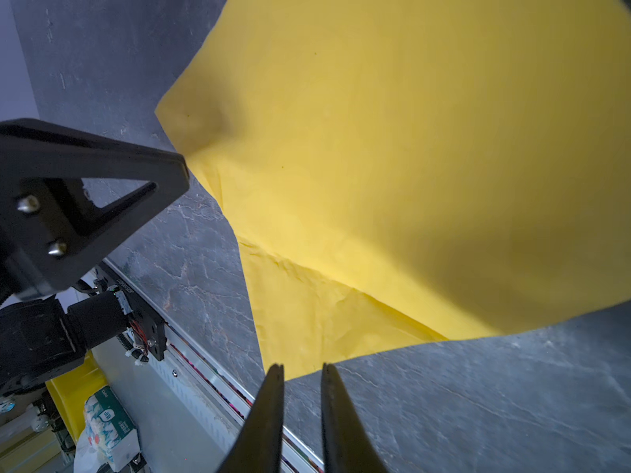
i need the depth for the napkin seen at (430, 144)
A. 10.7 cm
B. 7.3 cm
A.
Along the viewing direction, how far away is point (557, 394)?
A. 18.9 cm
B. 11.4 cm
B.
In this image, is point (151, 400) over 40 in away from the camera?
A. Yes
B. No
B.
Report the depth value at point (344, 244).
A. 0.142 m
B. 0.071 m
A.
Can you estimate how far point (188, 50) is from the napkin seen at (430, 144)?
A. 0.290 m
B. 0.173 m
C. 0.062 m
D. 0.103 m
B.
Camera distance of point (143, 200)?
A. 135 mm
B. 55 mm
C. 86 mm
A.
